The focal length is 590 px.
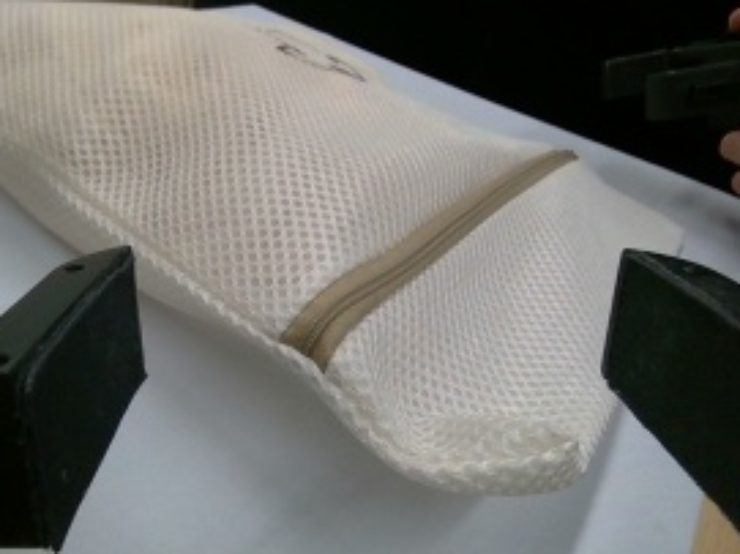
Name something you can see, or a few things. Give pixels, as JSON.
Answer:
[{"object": "mesh bag", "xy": [309, 200]}]

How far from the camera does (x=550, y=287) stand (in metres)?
0.230

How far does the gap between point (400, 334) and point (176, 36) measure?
165 millimetres

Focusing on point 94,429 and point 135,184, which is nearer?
point 94,429

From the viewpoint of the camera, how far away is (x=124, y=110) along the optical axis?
21.0 cm

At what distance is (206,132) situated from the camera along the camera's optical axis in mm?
207

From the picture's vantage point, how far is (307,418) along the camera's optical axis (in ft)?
0.647

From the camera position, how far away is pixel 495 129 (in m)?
0.463

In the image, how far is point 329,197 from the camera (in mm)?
194

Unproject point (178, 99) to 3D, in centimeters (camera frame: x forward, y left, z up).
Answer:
(21.6, 7.2, 6.7)

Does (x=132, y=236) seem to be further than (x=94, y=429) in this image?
Yes

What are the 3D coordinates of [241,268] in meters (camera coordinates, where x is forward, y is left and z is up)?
(0.175, 0.039, 0.002)

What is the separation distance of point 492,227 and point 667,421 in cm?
15.0

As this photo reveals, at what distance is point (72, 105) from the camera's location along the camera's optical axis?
0.690 feet

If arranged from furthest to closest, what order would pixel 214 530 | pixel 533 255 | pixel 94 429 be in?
pixel 533 255 > pixel 214 530 > pixel 94 429

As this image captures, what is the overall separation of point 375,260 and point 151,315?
90mm

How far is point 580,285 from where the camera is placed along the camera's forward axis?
24.1 centimetres

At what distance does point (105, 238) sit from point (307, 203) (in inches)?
2.77
